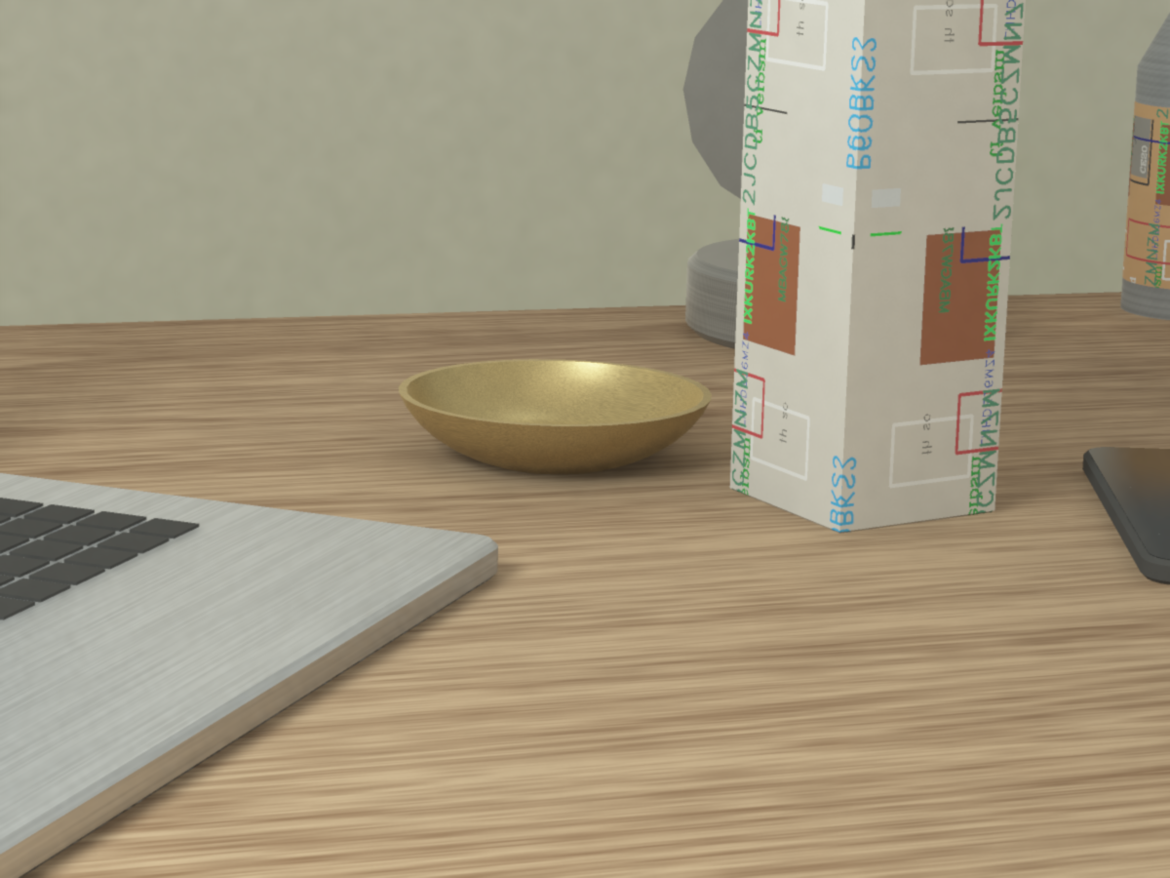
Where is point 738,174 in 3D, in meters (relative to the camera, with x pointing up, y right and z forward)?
(0.117, 0.068, 1.214)

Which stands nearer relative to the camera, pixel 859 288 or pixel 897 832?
pixel 897 832

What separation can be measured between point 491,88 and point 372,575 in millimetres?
3048

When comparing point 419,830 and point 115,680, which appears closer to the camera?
point 419,830

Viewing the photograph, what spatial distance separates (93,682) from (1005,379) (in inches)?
22.04

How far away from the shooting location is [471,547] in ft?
2.789

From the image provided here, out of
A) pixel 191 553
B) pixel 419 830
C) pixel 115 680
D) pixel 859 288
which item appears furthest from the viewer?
pixel 859 288

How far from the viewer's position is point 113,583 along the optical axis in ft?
2.633

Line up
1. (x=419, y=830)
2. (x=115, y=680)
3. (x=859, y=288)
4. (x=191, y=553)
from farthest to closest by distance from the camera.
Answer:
(x=859, y=288) > (x=191, y=553) > (x=115, y=680) > (x=419, y=830)

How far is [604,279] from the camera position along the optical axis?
3.975 m

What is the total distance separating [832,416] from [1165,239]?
44.8cm

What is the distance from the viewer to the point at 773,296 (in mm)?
942

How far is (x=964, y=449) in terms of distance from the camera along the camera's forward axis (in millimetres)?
942

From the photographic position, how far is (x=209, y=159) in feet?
11.934

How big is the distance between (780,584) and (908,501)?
0.091 meters

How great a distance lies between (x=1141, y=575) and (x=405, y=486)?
10.19 inches

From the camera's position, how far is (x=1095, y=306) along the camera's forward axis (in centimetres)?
135.0

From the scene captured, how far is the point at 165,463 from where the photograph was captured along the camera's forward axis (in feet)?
3.262

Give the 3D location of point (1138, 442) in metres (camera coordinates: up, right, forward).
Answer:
(-0.001, 0.214, 1.066)

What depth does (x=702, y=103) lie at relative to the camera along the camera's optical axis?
1.216 meters

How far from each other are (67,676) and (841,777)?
20.3 centimetres

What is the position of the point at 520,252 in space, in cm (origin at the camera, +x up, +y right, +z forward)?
(26.4, -9.2, 389.7)

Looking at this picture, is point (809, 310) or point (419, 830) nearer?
point (419, 830)
